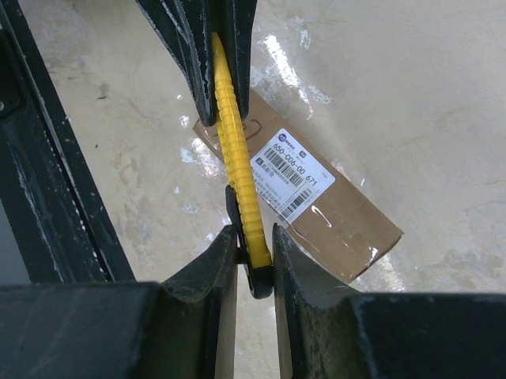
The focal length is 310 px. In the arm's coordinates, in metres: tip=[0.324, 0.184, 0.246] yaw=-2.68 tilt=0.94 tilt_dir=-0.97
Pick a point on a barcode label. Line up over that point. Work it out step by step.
Barcode label: at (274, 158)
Going straight down, the gripper lands at: (256, 231)
Gap right in the picture: about -0.012 m (as if seen from straight overhead; perspective puts the point's pixel right of the landing spot)
Gap up in the picture: about 0.063 m
Picture right, in the arm's axes = (cos(yaw), sin(yaw)) = (cos(-2.68), sin(-2.68)) = (-0.895, -0.445)
Picture up, in the arm's axes = (-sin(yaw), cos(yaw)) = (0.445, -0.895)
Move = gap right * picture right + gap up * picture up = -0.012 * (-0.895, -0.445) + 0.063 * (0.445, -0.895) = (0.039, -0.051) m
Target = tip + move = (0.324, 0.184) + (0.039, -0.051) = (0.363, 0.133) m
Length of the move = sqrt(0.039^2 + (-0.051)^2) = 0.064 m
Lined up already (within 0.02 m)? 0.064 >= 0.02, so no
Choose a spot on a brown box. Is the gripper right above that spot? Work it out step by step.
Brown box: at (343, 230)
Going straight down, the gripper lands at: (256, 231)
Gap right in the picture: about 0.055 m
Gap up in the picture: about -0.010 m
Picture right, in the arm's axes = (cos(yaw), sin(yaw)) = (cos(-2.68), sin(-2.68)) = (-0.895, -0.445)
Picture up, in the arm's axes = (-sin(yaw), cos(yaw)) = (0.445, -0.895)
Move = gap right * picture right + gap up * picture up = 0.055 * (-0.895, -0.445) + (-0.010) * (0.445, -0.895) = (-0.054, -0.016) m
Target = tip + move = (0.324, 0.184) + (-0.054, -0.016) = (0.270, 0.168) m
Length of the move = sqrt((-0.054)^2 + (-0.016)^2) = 0.056 m
Lined up (within 0.02 m)? 0.056 >= 0.02, so no
